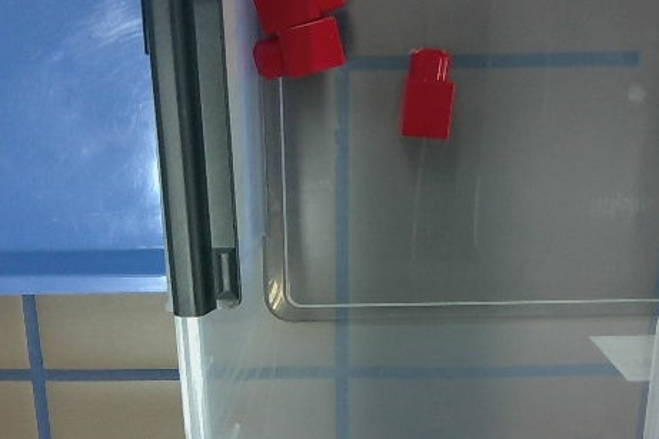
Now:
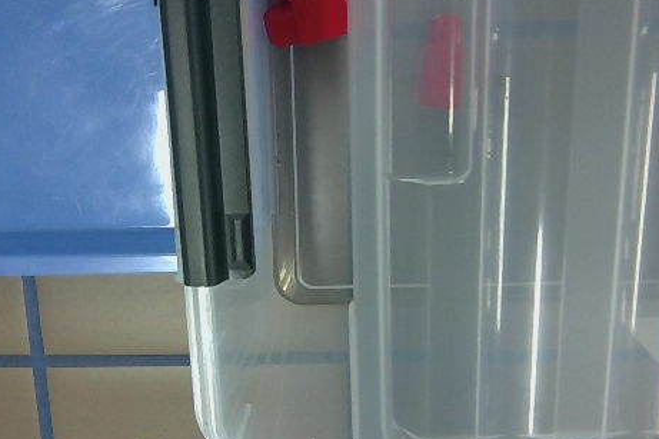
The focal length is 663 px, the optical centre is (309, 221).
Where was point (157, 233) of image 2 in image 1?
[152, 254]
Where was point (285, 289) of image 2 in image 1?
[274, 307]
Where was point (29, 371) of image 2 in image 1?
[28, 384]
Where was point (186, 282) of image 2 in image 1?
[176, 312]
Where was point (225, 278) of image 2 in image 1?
[212, 307]
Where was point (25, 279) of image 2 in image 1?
[24, 298]
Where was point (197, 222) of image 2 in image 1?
[186, 256]
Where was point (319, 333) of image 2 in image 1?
[307, 350]
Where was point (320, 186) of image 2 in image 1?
[308, 209]
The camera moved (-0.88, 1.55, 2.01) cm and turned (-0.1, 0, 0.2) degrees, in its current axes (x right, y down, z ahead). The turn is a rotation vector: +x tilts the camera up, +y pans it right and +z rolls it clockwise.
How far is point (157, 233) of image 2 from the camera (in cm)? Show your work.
Match in image 1: (152, 254)
Lens distortion: small
Without the rotation = (152, 254) rotated by (0.1, 0, -0.2) degrees = (152, 253)
Disparity in y = 253 - 233 = 20 px
Pixels from centre = 253 - 221 = 32 px
Depth = (focal length · move down - pixels from centre · move ahead) / disparity = (663 · 1.55 - 32 · 2.01) / 20 = (1027.65 - 64.32) / 20 = 963.33 / 20 = 48.2 cm
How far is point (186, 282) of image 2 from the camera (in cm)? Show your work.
Match in image 1: (176, 312)
Lens distortion: small
Without the rotation = (176, 312) rotated by (0.1, 0, -0.2) degrees = (176, 311)
Disparity in y = 311 - 282 = 29 px
Pixels from centre = 311 - 221 = 90 px
Depth = (focal length · move down - pixels from centre · move ahead) / disparity = (663 · 1.55 - 90 · 2.01) / 29 = (1027.65 - 180.9) / 29 = 846.75 / 29 = 29.2 cm
